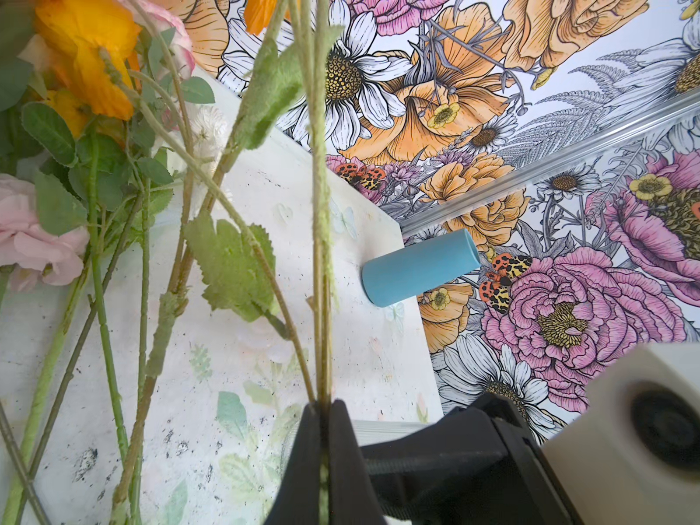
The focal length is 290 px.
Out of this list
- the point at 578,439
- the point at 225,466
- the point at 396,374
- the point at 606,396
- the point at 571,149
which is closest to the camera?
the point at 606,396

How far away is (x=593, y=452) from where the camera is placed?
4.63 inches

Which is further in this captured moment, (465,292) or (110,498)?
(465,292)

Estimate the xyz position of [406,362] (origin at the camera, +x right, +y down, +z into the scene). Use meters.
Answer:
(0.122, 0.208, 0.679)

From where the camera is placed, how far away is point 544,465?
0.134 metres

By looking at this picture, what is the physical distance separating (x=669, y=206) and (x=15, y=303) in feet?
3.462

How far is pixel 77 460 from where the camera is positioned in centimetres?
19.6

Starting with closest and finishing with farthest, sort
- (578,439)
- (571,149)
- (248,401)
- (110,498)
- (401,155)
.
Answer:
(578,439), (110,498), (248,401), (401,155), (571,149)

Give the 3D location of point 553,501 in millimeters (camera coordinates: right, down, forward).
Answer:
(76, 84, 121)

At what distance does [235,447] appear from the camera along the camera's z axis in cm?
29.5

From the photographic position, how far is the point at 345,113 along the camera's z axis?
0.577 metres

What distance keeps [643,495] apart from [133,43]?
1.188ft

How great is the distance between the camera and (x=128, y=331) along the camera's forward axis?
0.244m

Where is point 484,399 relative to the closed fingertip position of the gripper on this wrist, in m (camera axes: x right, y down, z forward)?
(0.078, 0.018, 0.066)

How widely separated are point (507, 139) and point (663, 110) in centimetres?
32.4

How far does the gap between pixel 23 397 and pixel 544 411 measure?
89.4 cm

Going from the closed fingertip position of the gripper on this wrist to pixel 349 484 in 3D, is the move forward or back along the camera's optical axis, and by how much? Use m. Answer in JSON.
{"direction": "back", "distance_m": 0.031}

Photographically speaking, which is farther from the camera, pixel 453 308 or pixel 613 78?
pixel 453 308

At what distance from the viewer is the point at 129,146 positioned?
24.0cm

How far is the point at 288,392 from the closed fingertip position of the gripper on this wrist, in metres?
0.306

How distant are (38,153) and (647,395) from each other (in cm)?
37.3

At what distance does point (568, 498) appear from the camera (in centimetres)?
12.7

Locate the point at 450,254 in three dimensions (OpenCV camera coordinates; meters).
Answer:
(0.175, -0.014, 0.541)

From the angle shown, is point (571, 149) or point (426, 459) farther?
point (571, 149)

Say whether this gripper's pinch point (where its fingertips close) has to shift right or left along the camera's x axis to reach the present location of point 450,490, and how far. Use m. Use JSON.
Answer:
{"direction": "right", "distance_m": 0.054}

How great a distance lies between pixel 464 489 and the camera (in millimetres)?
142

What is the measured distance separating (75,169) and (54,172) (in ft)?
0.047
